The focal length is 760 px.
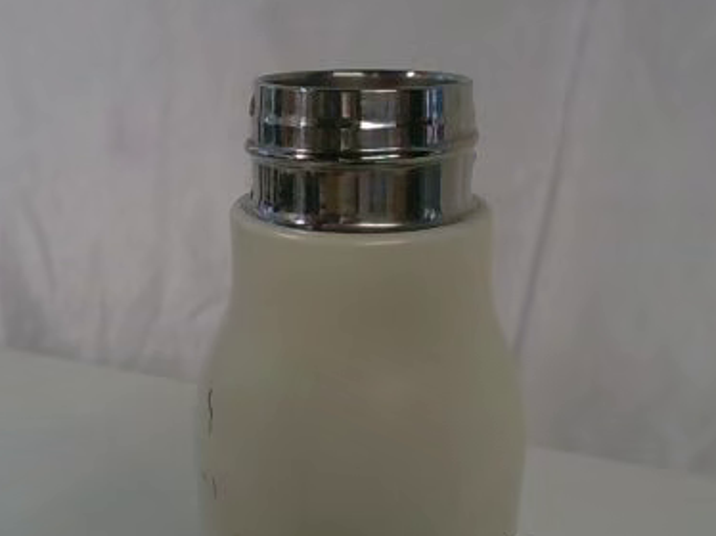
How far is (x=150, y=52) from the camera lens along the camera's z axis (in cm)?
53.4

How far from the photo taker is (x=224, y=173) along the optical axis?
0.536 meters

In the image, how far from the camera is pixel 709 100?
41.7 centimetres

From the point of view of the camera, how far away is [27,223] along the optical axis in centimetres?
61.6

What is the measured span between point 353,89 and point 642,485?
364 mm

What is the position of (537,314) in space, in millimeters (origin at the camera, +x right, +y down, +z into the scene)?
(113, 30, 480)

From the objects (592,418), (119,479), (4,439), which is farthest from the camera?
(592,418)

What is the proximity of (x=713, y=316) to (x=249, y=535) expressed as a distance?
1.264 ft

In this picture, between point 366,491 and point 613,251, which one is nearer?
point 366,491

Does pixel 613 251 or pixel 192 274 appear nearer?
pixel 613 251

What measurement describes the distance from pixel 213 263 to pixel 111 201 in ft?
0.318

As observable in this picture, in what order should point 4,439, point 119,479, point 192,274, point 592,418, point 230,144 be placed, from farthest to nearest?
point 192,274
point 230,144
point 592,418
point 4,439
point 119,479

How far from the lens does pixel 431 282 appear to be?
12.0cm

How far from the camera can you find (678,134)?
0.426m

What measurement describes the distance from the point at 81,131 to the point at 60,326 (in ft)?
0.565

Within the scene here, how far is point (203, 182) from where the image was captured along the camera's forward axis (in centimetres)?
54.5

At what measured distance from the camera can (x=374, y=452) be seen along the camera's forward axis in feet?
0.398

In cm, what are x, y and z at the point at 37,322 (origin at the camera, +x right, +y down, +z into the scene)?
(-27.9, 4.7, 64.3)

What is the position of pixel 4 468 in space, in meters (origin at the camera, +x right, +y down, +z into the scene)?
(-0.204, 0.115, 0.418)

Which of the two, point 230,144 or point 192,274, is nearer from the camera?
point 230,144

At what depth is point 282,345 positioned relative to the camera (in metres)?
0.121
